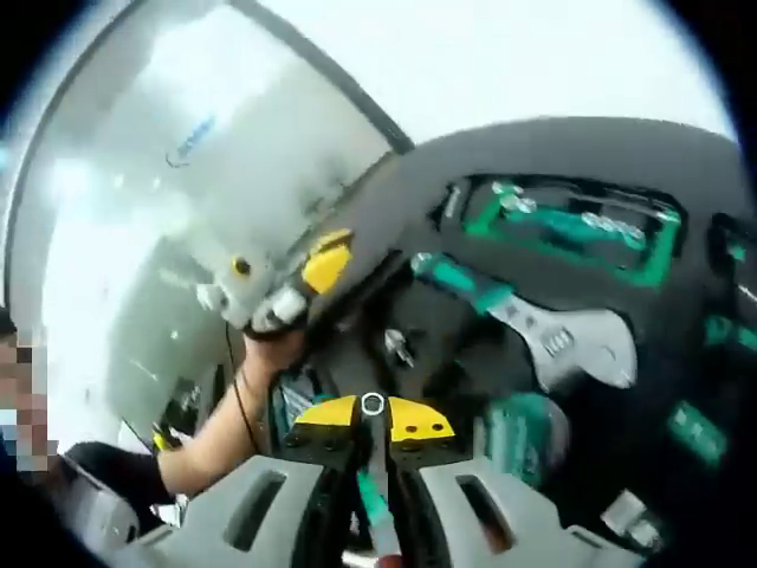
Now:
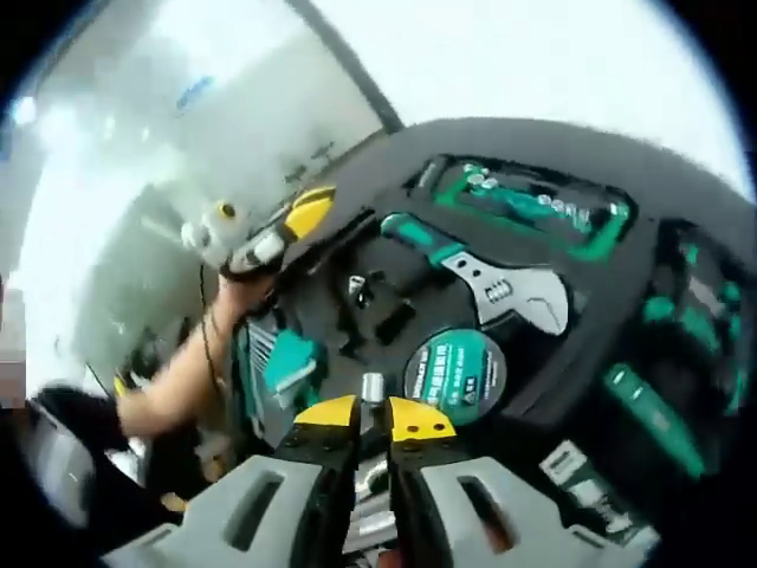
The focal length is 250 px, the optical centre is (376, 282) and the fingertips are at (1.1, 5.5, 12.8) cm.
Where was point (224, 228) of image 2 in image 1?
[240, 288]
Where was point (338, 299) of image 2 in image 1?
[376, 359]
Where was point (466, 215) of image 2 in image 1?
[505, 246]
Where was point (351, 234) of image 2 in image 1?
[381, 281]
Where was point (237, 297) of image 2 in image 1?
[265, 357]
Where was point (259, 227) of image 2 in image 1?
[278, 281]
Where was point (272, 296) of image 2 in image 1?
[303, 355]
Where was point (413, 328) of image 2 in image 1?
[465, 390]
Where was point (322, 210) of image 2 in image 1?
[339, 261]
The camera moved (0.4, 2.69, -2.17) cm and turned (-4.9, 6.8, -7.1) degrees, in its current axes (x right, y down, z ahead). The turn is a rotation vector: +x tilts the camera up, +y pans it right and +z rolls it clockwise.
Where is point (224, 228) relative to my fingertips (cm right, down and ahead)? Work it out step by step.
Match in image 1: (240, 288)
Lens distortion: too large to triangulate
Estimated depth ≈ 25.6 cm
Right of the camera ≈ -18.2 cm
Down from the camera ≈ -6.5 cm
From the fingertips = (right, down, depth) − fingertips = (-18.2, -6.5, 25.6) − (1.1, 5.5, 12.8) = (-19.3, -12.0, 12.8) cm
Would the fingertips close on that exact spot? no
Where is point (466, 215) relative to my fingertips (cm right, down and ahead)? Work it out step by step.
Match in image 1: (505, 246)
Lens distortion: too large to triangulate
Estimated depth ≈ 19.5 cm
Right of the camera ≈ 7.6 cm
Down from the camera ≈ -5.6 cm
From the fingertips = (right, down, depth) − fingertips = (7.6, -5.6, 19.5) − (1.1, 5.5, 12.8) = (6.5, -11.1, 6.7) cm
Would the fingertips close on that exact spot? no
